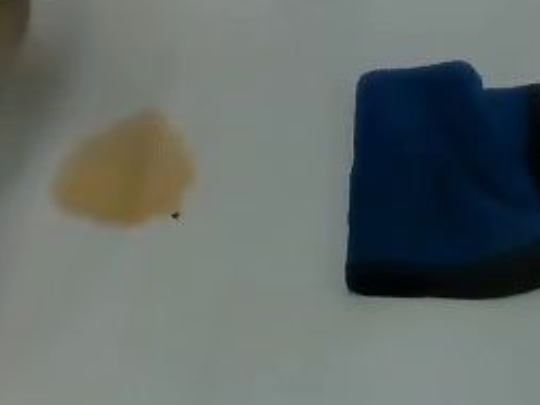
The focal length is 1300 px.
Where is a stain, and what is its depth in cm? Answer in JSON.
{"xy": [127, 176], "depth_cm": 61.2}
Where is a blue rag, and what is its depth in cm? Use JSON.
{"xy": [461, 185], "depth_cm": 58.9}
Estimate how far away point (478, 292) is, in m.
0.569
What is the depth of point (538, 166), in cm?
59.3
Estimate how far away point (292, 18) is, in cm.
66.6
